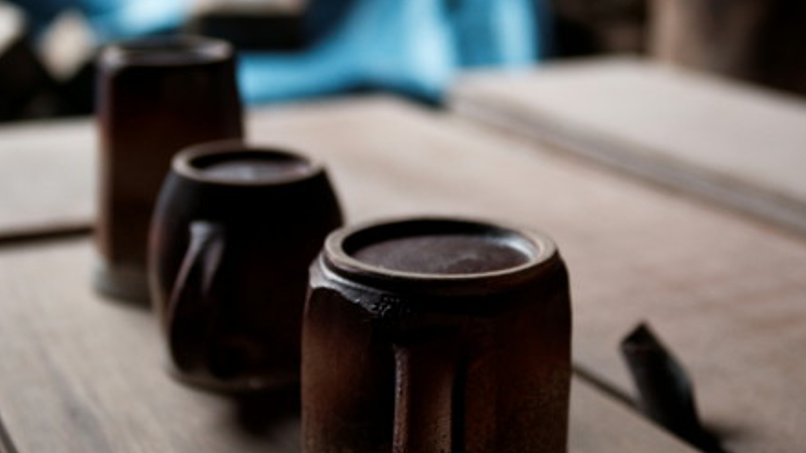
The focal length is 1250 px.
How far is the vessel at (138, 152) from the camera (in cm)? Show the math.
Edges: (148, 39), (146, 307)
Real span: about 12.8 cm
Span in pixels = sqrt((148 - 146)^2 + (307 - 39)^2) = 268 px
Depth = focal length * real span / span in pixels = 1250 * 12.8 / 268 = 59.7 cm
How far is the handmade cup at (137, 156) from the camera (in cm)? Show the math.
Edges: (149, 37), (147, 305)
Real span: about 12.8 cm
Span in pixels = sqrt((149 - 147)^2 + (305 - 37)^2) = 268 px
Depth = focal length * real span / span in pixels = 1250 * 12.8 / 268 = 59.7 cm
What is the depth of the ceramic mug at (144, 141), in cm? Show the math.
Edges: (149, 37), (147, 306)
Real span: about 12.8 cm
Span in pixels = sqrt((149 - 147)^2 + (306 - 37)^2) = 269 px
Depth = focal length * real span / span in pixels = 1250 * 12.8 / 269 = 59.5 cm
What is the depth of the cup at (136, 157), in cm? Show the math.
Edges: (148, 37), (146, 306)
Real span: about 12.8 cm
Span in pixels = sqrt((148 - 146)^2 + (306 - 37)^2) = 269 px
Depth = focal length * real span / span in pixels = 1250 * 12.8 / 269 = 59.5 cm
